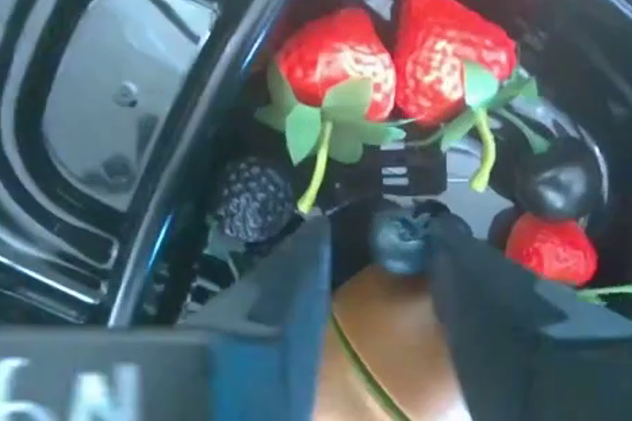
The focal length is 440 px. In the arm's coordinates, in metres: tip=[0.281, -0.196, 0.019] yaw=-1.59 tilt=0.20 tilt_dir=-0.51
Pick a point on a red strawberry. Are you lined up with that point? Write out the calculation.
Red strawberry: pixel (559, 260)
Spot straight below the gripper: (380, 251)
Error right in the picture ≈ 0.050 m
Error up in the picture ≈ -0.005 m
Picture right, in the arm's axes = (cos(yaw), sin(yaw)) = (cos(-1.59), sin(-1.59)) = (-0.019, -1.000)
Picture up, in the arm's axes = (-sin(yaw), cos(yaw)) = (1.000, -0.019)
Move = error right × picture right + error up × picture up = 0.050 × (-0.019, -1.000) + (-0.005) × (1.000, -0.019) = (-0.006, -0.050) m
New position = tip + move = (0.281, -0.196) + (-0.006, -0.050) = (0.275, -0.246) m
Distance to move = √((-0.006)² + (-0.050)²) = 0.050 m
Lined up (within 0.02 m)? 0.050 ≥ 0.02, so no
